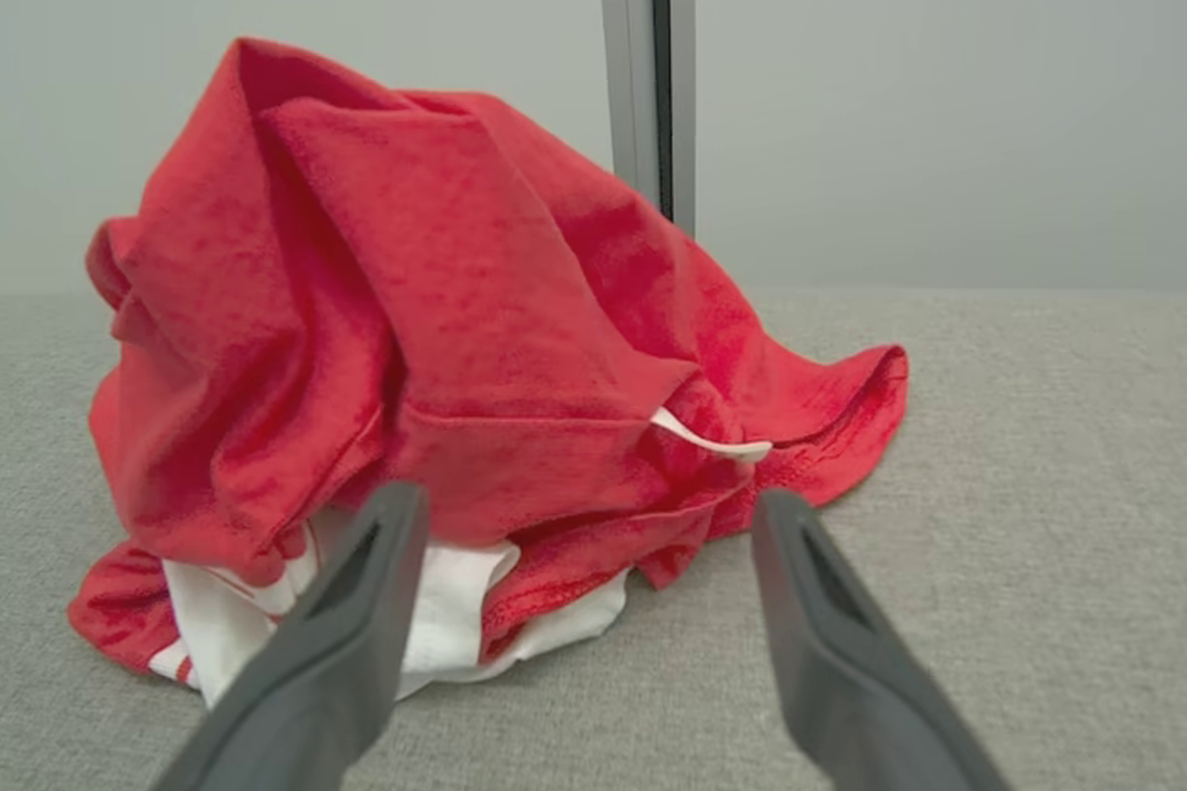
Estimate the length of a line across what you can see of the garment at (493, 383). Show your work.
Actual size ~ 13.1 cm
Edge pixels: (481, 668), (506, 105)
Apparent size = sqrt((506 - 481)**2 + (668 - 105)**2) = 564 px
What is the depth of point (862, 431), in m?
0.268
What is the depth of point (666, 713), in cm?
19.1
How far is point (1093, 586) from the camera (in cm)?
21.3
